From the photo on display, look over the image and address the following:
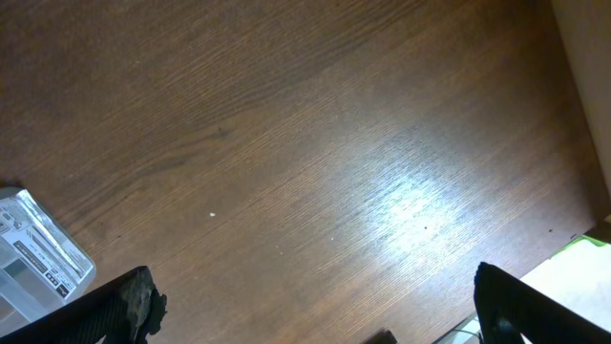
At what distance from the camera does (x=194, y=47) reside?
0.925ft

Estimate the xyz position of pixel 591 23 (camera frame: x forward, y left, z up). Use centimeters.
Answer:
(32.2, -30.2, 15.4)

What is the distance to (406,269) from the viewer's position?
37.8cm

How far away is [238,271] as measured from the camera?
33.6 cm

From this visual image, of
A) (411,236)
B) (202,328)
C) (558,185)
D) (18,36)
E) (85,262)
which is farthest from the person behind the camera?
(558,185)

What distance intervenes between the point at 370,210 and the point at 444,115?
135 mm

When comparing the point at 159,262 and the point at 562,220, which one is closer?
the point at 159,262

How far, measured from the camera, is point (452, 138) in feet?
1.16

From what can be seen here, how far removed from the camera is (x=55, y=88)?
0.874 ft

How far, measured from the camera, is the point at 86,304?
68 mm

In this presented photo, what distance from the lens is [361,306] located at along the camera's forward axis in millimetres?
377

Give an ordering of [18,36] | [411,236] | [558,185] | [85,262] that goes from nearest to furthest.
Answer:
[18,36] → [85,262] → [411,236] → [558,185]

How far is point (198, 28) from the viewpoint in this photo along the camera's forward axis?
0.28m

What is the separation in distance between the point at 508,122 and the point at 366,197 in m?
0.19

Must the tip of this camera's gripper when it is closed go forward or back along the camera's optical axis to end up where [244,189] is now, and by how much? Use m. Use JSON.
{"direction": "forward", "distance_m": 0.224}

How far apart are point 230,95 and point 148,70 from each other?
0.246ft

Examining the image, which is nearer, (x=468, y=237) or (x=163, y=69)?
(x=163, y=69)

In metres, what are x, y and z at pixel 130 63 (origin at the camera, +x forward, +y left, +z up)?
(0.274, 0.154, 0.096)

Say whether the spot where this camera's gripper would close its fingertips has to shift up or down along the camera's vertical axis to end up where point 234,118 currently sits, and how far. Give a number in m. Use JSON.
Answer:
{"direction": "up", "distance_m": 0.085}

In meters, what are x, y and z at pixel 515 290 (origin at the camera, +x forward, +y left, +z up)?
(0.074, -0.051, -0.029)

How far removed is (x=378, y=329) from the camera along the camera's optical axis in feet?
1.28

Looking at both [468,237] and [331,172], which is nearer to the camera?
[331,172]

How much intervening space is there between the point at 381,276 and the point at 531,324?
1.062 feet

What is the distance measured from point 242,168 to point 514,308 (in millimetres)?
268

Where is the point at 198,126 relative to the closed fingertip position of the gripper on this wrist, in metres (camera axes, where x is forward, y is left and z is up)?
(0.202, 0.100, 0.077)

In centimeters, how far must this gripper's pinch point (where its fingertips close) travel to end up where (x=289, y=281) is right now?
27.2

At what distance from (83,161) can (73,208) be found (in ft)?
0.16
